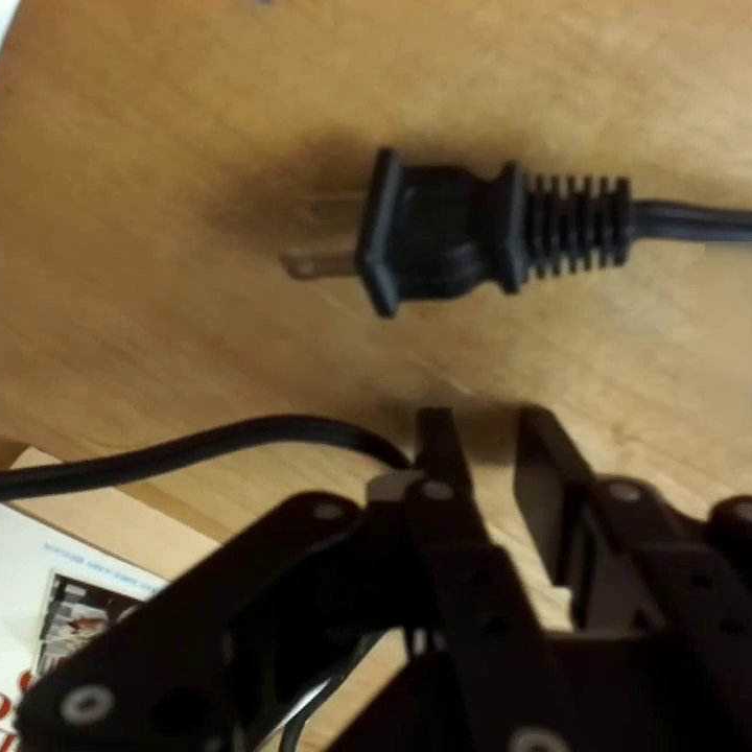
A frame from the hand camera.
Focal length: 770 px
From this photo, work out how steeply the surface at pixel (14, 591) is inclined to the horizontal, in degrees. 4 deg
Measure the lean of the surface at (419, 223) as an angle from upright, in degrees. 34 deg
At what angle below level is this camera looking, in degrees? 53 deg
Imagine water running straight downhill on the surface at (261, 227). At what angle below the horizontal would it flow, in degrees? 0 deg
